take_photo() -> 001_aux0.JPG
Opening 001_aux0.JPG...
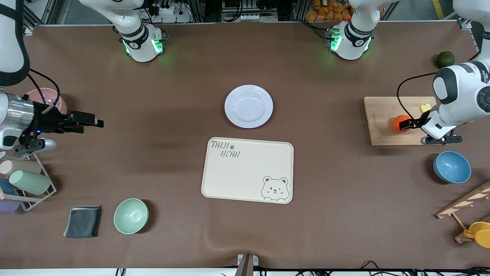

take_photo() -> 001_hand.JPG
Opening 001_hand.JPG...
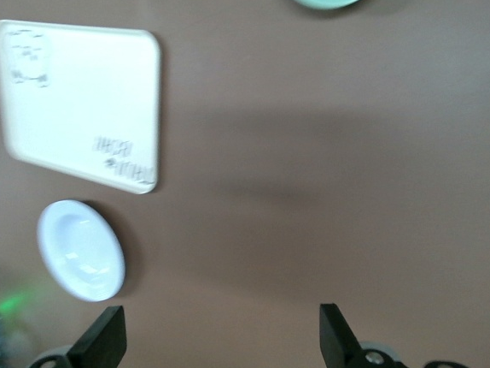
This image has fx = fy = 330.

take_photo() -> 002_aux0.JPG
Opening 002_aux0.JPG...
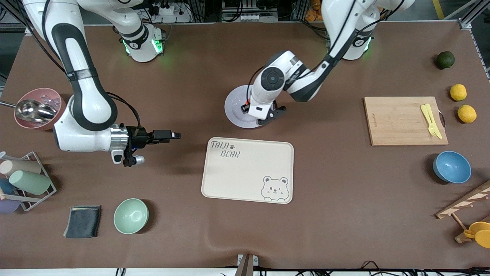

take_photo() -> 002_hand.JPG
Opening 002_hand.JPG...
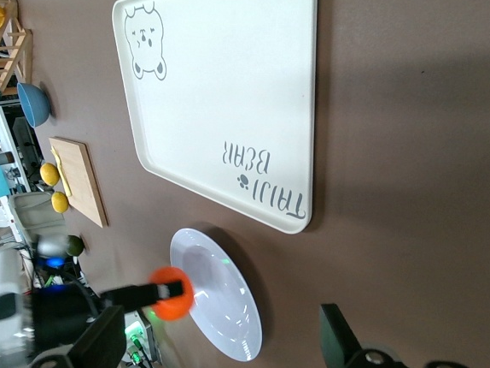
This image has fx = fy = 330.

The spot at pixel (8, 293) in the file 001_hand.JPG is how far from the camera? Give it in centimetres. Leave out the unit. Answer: 88.6
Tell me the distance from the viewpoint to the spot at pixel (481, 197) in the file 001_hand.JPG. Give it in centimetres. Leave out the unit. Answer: 38.6
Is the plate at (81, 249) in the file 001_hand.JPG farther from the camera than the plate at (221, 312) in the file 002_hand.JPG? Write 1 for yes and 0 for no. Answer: 1
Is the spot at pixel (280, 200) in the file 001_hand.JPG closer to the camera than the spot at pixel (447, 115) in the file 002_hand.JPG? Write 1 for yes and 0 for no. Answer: 0
